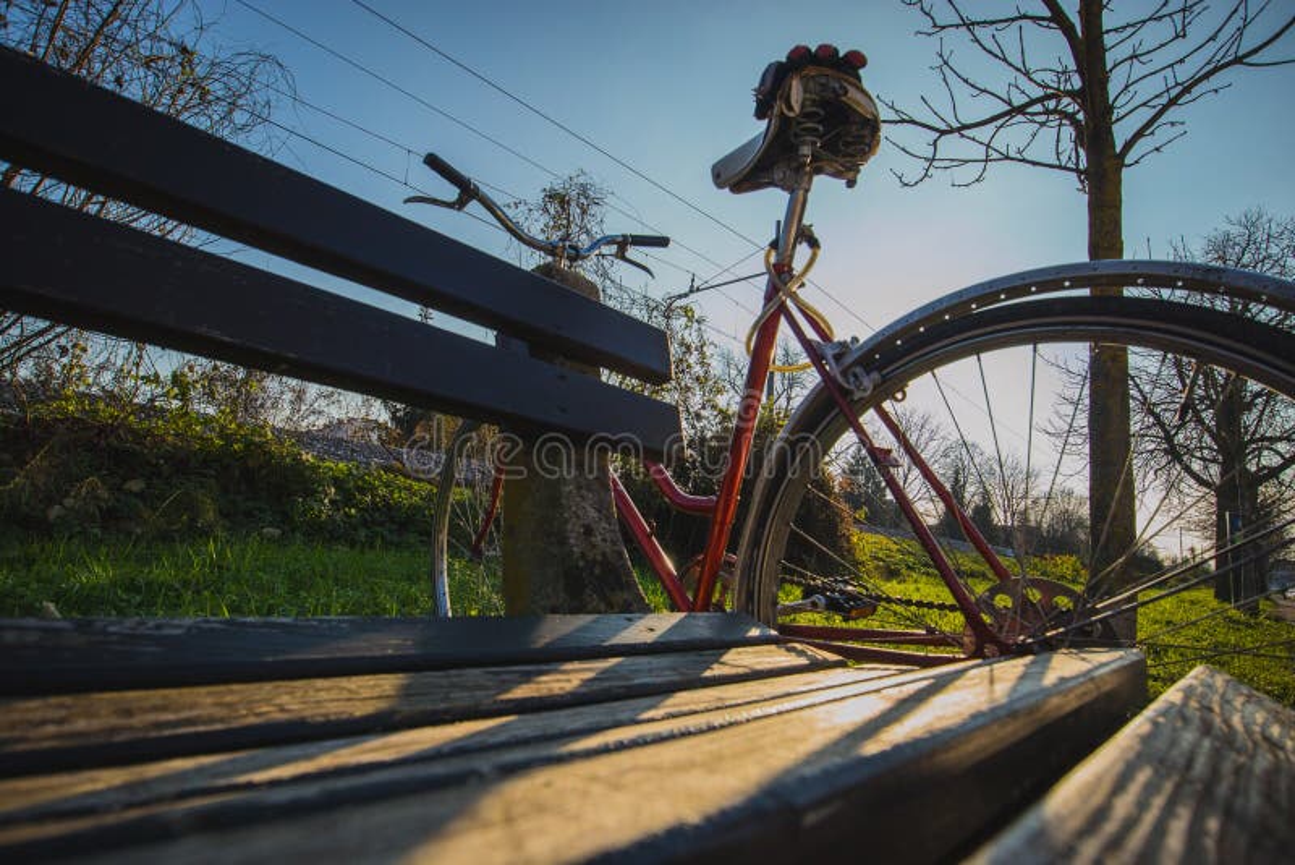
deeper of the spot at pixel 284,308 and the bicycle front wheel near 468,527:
The bicycle front wheel near 468,527
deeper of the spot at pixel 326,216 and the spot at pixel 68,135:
The spot at pixel 326,216
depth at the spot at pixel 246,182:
30.7 in
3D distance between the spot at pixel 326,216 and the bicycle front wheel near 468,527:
44.2 in
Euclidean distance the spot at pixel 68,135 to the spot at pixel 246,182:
5.5 in
